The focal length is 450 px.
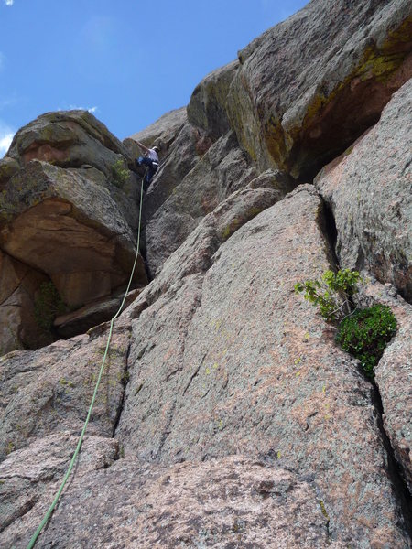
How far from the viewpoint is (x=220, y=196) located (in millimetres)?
16656

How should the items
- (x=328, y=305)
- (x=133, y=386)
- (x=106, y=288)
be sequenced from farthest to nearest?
1. (x=106, y=288)
2. (x=133, y=386)
3. (x=328, y=305)

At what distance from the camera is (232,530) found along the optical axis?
3793 mm

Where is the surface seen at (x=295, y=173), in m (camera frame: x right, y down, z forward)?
(2.30, -2.61, 11.62)

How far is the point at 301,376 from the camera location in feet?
16.0

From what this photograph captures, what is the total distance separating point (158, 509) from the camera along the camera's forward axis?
4.45 metres

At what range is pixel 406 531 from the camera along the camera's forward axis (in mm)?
3340

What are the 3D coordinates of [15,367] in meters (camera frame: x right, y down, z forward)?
(-4.50, 2.19, 10.63)

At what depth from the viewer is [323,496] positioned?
3.80 m

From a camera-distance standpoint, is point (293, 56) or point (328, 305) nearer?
point (328, 305)

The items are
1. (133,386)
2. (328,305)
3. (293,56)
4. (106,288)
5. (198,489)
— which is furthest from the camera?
(106,288)

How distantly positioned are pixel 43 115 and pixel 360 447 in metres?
20.8

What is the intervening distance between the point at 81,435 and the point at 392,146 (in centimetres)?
638

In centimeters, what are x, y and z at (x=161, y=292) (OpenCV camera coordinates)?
(-111, 44, 1123)

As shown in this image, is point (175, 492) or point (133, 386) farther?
point (133, 386)

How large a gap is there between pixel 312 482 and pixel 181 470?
1669mm

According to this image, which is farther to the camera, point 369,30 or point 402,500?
point 369,30

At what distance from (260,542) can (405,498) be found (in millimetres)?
1214

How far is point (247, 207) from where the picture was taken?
34.6ft

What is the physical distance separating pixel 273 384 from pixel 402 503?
1.84 m

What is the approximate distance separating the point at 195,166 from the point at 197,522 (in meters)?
16.7

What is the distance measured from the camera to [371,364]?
462cm

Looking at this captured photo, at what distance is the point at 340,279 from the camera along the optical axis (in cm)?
540
